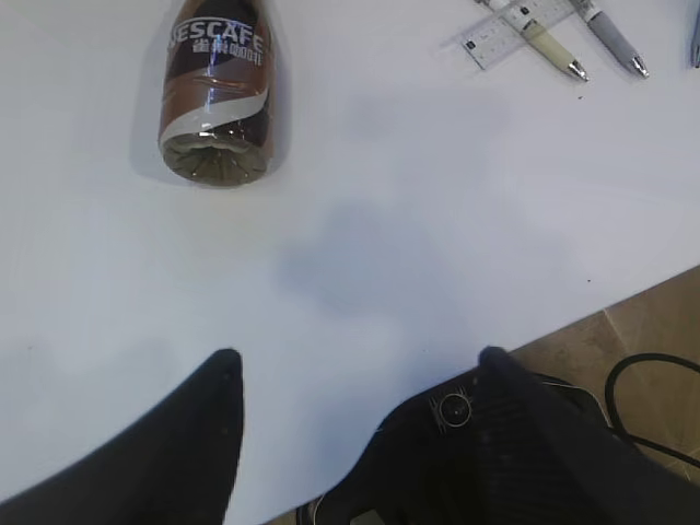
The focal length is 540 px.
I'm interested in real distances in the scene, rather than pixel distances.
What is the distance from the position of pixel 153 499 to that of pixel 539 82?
1.179ft

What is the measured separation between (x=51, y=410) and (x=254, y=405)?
0.100m

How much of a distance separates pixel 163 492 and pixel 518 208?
300mm

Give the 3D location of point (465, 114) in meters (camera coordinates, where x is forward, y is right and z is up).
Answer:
(0.350, 0.075, 0.085)

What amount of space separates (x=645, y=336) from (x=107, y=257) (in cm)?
122.9

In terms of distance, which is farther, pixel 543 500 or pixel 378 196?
pixel 378 196

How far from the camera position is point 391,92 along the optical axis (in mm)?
346

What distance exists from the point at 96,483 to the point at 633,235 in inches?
13.78

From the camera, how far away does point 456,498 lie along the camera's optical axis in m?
0.291

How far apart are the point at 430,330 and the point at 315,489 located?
0.105m

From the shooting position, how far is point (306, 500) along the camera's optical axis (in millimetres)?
280

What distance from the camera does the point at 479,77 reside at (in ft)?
1.175

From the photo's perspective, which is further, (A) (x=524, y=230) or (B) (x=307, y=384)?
(A) (x=524, y=230)

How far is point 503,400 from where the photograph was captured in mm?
101

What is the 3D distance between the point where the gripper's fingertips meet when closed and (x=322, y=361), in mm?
182

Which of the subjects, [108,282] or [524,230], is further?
[524,230]

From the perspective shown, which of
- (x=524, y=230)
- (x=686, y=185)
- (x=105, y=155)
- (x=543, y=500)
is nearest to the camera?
(x=543, y=500)

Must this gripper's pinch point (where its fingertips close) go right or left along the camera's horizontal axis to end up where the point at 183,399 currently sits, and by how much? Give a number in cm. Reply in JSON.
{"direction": "left", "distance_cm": 3.1}

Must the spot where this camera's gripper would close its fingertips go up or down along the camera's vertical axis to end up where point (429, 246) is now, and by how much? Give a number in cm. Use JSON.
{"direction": "up", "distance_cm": 3.1}

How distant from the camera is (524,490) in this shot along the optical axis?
0.093 metres

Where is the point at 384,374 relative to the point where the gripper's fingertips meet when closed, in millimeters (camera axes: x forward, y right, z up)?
(181, 17, -41)

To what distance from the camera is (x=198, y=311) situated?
296mm

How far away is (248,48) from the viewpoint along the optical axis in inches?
10.98

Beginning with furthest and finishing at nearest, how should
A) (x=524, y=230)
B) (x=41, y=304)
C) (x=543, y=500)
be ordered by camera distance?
(x=524, y=230) → (x=41, y=304) → (x=543, y=500)

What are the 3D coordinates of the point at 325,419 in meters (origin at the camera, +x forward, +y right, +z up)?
(0.291, -0.013, -0.094)

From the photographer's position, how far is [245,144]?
26.8 cm

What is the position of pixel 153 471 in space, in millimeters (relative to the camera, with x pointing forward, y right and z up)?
(73, -26, -30)
